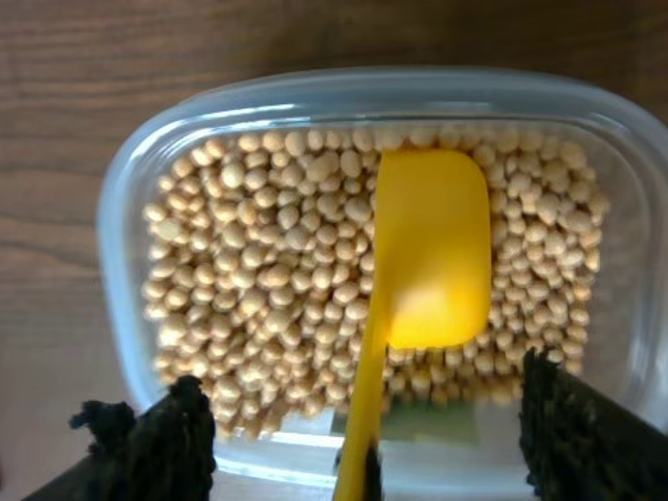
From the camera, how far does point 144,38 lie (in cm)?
18.6

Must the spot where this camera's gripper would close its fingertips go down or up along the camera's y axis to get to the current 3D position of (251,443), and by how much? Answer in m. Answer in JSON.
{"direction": "down", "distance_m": 0.029}

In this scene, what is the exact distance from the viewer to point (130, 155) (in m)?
0.12

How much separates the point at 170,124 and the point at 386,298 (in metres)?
0.07

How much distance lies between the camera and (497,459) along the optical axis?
0.14m

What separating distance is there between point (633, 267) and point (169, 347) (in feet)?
0.46

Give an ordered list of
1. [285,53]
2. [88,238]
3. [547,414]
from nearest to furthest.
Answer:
[547,414] < [285,53] < [88,238]

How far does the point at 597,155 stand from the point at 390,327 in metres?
0.07

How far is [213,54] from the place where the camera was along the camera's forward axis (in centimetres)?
18.3

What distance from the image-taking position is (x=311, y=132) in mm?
125

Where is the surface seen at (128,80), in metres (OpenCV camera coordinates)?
(-0.086, -0.072, 0.192)

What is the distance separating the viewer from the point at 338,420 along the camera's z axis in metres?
0.15

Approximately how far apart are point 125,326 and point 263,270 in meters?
0.04

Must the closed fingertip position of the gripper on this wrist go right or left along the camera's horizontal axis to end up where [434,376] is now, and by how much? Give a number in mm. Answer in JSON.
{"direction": "right", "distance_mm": 31}

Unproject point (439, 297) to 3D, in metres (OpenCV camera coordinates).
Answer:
(0.028, 0.012, 0.118)

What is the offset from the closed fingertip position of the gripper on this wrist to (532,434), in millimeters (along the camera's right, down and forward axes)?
(30, -3, -20)

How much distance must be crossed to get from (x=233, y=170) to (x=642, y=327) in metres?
0.12

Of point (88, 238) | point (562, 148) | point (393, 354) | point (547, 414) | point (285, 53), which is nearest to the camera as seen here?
point (547, 414)

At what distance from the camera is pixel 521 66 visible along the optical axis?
0.537 ft

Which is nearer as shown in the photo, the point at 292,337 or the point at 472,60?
the point at 292,337

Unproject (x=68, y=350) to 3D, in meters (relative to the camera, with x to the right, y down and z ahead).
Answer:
(-0.137, 0.052, 0.238)

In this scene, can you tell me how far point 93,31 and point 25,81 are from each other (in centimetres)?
4.1

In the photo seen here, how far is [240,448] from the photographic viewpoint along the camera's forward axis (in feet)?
0.49

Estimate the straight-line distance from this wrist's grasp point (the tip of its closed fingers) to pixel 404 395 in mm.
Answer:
67

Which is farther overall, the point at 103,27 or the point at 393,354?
the point at 103,27

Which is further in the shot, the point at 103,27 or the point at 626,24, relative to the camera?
the point at 103,27

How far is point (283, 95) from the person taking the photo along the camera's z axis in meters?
0.11
